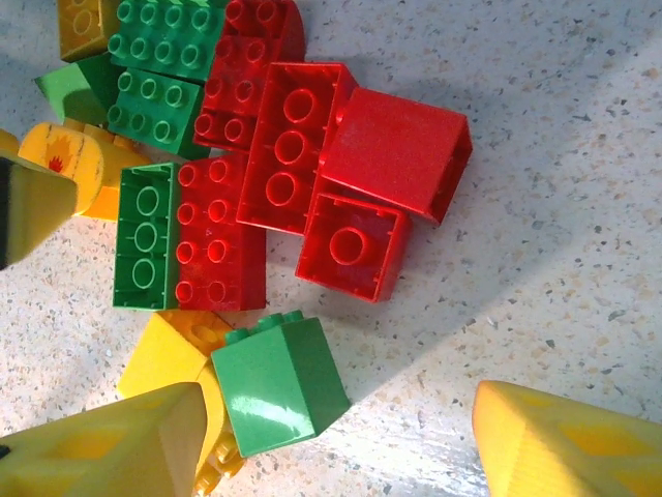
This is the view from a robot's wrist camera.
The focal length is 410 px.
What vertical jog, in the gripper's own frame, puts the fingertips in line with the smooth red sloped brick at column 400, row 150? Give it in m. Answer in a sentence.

In the end effector's frame, the vertical correction needed to align with the smooth red sloped brick at column 400, row 150 is 0.045 metres up.

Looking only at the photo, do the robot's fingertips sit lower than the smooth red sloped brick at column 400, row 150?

Yes.

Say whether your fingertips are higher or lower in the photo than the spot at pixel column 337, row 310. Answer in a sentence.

In the photo, the fingertips appear lower than the spot at pixel column 337, row 310.

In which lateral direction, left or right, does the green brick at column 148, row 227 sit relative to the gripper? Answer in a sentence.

Compared with the jaws, the green brick at column 148, row 227 is off to the left.

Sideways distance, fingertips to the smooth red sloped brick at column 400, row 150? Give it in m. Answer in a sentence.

The lateral shift required before the jaws line up with the smooth red sloped brick at column 400, row 150 is 0.019 metres to the right.

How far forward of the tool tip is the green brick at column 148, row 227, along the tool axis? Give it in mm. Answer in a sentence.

The approach depth from the fingertips to the green brick at column 148, row 227 is about 97 millimetres.

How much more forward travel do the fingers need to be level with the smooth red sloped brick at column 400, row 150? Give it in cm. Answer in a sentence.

Along the tool axis, the smooth red sloped brick at column 400, row 150 sits beyond the tool tip by 5.8 centimetres.

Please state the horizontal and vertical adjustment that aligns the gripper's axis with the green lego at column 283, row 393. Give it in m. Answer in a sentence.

The in-plane displacement from the gripper axis to the green lego at column 283, row 393 amounts to 0.018 metres to the left and 0.030 metres down.

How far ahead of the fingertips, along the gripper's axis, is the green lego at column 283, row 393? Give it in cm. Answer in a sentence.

Only counting the approach direction, the green lego at column 283, row 393 is forward of the fingertip plane by 3.2 centimetres.

